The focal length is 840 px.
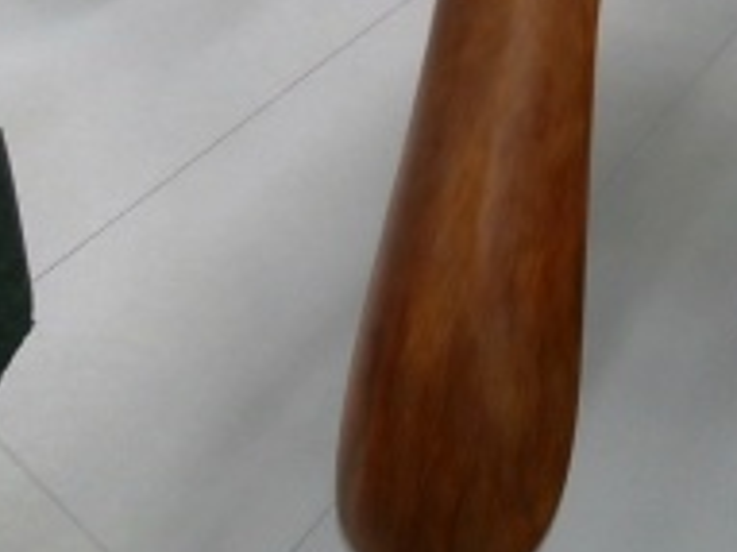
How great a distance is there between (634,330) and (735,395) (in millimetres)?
33

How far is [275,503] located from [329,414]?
2.6 centimetres

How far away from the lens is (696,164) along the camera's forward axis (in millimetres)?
281

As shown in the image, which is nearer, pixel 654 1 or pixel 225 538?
pixel 225 538

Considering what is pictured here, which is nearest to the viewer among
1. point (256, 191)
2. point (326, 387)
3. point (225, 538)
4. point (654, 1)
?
point (225, 538)

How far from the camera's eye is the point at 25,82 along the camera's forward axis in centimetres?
23.5

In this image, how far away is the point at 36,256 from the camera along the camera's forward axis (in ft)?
0.70

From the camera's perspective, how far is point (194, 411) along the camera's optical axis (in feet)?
0.67

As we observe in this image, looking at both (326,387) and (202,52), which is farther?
(202,52)

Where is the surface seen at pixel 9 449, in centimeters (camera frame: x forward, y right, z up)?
(18.9, -8.2, -4.0)

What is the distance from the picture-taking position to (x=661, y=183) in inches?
10.76

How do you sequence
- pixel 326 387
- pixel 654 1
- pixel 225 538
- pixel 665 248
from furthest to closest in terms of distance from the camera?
pixel 654 1, pixel 665 248, pixel 326 387, pixel 225 538

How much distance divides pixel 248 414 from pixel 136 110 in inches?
3.81

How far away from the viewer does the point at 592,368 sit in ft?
0.77

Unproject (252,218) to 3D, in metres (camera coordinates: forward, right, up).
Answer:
(0.232, -0.032, 0.016)

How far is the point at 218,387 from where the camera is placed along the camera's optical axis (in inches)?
8.16

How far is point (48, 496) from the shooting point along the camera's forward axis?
18.7 cm

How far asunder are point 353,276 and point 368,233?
0.049ft

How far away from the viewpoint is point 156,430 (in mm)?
199

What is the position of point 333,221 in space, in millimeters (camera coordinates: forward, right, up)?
(238, -10, 15)

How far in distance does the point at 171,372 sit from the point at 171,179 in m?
0.06

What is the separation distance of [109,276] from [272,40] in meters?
0.10
